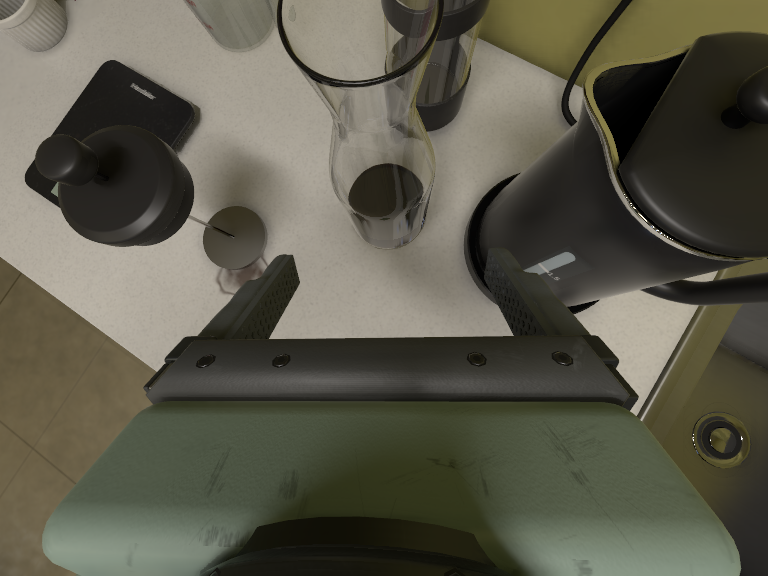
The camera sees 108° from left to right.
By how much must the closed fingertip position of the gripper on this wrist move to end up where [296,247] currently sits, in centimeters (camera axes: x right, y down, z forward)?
(-12.1, -4.2, 21.0)

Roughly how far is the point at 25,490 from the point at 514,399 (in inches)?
90.75

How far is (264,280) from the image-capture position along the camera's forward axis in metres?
0.135

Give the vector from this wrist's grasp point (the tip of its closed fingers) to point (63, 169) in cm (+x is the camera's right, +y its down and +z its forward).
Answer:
(-21.0, -6.4, 1.6)

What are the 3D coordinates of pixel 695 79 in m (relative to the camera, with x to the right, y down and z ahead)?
(0.155, -0.104, 0.138)

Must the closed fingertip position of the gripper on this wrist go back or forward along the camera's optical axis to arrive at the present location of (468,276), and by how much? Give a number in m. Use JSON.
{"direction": "forward", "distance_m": 0.191}

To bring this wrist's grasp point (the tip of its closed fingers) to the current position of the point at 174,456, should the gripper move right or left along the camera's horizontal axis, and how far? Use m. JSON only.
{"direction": "left", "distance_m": 0.043}

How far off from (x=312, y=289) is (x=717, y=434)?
70.6cm

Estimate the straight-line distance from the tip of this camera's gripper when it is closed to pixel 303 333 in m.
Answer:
0.237

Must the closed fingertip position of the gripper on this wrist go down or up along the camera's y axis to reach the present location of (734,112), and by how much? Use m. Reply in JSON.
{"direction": "up", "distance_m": 0.068}

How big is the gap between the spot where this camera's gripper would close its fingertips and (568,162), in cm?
13.4

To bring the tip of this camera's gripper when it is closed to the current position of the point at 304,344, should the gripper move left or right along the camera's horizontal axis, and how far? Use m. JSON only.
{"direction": "left", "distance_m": 0.026}

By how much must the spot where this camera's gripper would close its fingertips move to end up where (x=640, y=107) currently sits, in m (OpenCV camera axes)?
(0.182, -0.118, 0.037)

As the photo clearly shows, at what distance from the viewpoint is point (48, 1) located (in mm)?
410

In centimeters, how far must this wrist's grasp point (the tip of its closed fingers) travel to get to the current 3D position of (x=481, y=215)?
23.0

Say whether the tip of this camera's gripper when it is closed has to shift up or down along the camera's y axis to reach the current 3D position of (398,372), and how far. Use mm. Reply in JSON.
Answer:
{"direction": "down", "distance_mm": 33}

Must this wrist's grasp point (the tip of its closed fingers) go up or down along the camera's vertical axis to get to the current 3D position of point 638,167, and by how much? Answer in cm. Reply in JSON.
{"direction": "up", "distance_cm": 4.7}

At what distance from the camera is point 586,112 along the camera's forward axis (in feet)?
0.506

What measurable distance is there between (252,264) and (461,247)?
0.279 metres

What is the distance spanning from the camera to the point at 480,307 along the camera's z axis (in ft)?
1.147
